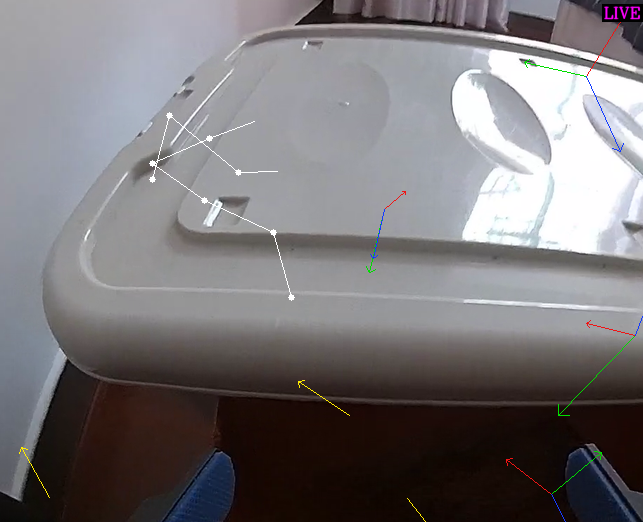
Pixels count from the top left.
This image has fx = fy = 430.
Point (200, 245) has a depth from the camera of 0.21 m.
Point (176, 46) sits 0.74 m from the camera.
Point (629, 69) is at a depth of 0.41 m.
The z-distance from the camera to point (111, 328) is 0.17 m.
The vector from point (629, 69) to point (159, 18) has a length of 0.74 m.
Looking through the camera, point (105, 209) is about 0.24 m away.
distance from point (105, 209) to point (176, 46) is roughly 0.65 m
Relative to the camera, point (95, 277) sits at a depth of 0.20 m.
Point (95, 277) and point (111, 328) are 0.04 m apart.
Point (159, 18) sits 0.66 m from the camera.
